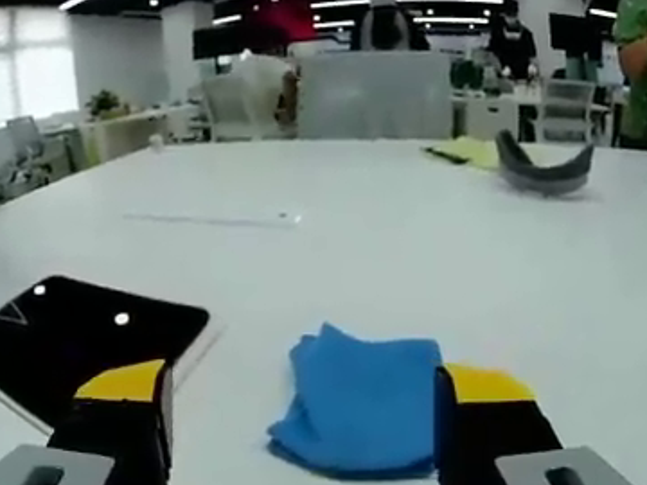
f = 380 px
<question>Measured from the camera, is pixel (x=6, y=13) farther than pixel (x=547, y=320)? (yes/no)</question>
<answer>yes</answer>
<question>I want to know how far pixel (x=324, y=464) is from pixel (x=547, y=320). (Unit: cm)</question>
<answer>around 21 centimetres</answer>
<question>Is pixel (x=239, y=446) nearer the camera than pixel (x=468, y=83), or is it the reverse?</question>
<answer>pixel (x=239, y=446)</answer>
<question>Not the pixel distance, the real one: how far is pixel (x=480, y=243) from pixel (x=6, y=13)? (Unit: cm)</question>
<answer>around 545 centimetres</answer>
